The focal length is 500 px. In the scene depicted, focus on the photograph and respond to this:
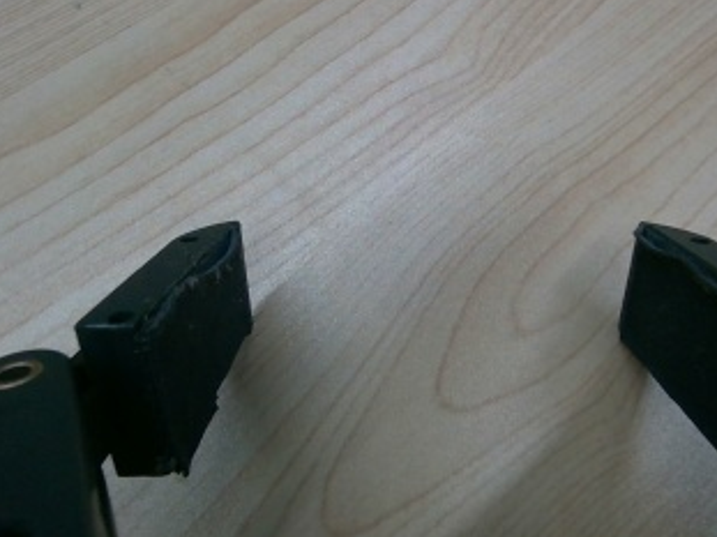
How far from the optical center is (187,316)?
0.070 m

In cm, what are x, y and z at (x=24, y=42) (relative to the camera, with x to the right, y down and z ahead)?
(-8.9, -6.1, 14.1)

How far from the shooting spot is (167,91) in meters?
0.131

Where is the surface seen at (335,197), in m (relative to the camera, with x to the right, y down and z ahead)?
(-0.005, -0.016, 0.114)

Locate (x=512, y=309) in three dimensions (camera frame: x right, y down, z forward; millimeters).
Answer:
(32, 8, 100)

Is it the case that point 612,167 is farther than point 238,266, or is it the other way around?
point 612,167

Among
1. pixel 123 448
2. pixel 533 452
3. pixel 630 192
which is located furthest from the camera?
pixel 630 192

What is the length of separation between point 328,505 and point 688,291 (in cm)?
6.8

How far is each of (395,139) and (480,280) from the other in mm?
41

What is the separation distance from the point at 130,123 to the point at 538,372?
11.1 centimetres

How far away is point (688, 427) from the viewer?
3.44 inches

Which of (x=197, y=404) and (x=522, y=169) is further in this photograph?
(x=522, y=169)

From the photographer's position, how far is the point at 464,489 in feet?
0.284

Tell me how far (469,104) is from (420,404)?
2.93 inches

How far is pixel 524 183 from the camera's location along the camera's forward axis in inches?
4.41

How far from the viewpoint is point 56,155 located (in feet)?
0.407

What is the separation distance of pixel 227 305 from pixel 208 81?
0.246ft

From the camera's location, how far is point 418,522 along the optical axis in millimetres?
85

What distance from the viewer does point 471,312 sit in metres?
0.100

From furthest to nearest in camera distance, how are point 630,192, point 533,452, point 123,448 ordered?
1. point 630,192
2. point 533,452
3. point 123,448

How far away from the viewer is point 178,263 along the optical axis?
0.075 metres

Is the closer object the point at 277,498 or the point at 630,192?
the point at 277,498

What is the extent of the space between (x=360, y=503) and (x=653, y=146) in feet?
0.338
